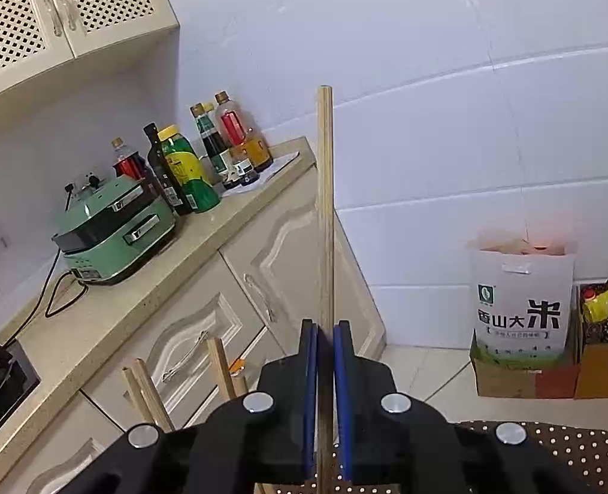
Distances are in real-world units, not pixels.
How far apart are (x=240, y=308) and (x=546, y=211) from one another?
71.1cm

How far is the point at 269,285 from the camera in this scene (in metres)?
0.827

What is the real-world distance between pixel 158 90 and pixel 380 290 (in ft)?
3.248

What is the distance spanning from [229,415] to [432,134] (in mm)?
796

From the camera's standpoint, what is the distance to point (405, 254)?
0.993 metres

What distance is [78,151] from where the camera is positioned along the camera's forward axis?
95.2 centimetres

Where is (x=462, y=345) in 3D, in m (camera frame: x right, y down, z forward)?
(0.505, 0.321, 1.081)

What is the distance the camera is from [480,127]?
0.685 metres

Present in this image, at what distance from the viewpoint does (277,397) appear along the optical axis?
0.081 m

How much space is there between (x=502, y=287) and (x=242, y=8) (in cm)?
91.0

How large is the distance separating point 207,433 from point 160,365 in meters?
0.613

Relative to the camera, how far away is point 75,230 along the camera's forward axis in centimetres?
65.9

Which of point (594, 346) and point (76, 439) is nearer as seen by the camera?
point (76, 439)

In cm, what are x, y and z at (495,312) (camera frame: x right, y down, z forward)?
(42.9, 14.9, 74.3)

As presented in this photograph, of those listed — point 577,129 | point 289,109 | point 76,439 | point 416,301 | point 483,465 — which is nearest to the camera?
point 483,465

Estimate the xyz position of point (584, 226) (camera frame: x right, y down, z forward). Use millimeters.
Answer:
(633, -44, 658)

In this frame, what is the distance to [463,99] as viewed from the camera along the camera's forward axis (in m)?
0.668

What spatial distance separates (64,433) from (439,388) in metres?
0.997

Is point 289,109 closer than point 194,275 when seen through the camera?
No

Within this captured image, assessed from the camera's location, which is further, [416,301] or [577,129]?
[416,301]

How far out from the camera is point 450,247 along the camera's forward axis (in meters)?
0.898

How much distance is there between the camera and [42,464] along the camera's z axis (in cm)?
40.0

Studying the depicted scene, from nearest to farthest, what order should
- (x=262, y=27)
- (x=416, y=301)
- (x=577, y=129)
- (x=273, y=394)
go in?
(x=273, y=394), (x=577, y=129), (x=262, y=27), (x=416, y=301)
